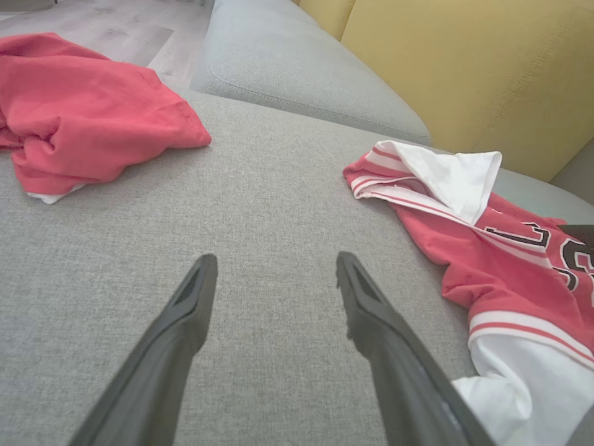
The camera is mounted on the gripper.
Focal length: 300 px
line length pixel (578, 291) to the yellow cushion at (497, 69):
543 mm
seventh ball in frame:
0
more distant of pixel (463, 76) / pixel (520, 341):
Pixel (463, 76)
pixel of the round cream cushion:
Not in this picture
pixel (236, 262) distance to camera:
190 mm
